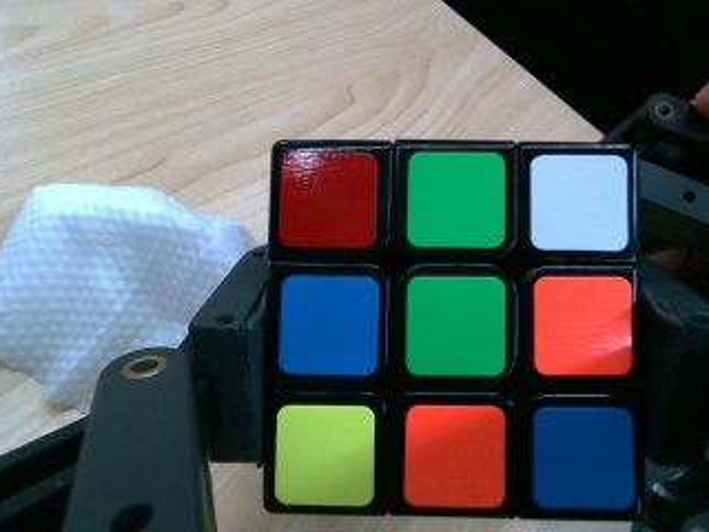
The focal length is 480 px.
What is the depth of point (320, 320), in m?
0.082
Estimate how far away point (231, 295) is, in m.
0.082
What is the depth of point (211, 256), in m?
0.154
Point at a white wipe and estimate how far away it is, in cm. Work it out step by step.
Pixel: (85, 284)
Edges: (45, 393), (157, 191)
Apparent size = sqrt((157 - 45)^2 + (393 - 191)^2) = 231 px
Real size: about 7.1 cm
Distance from the camera = focal length * real size / apparent size = 480 * 7.1 / 231 = 14.8 cm
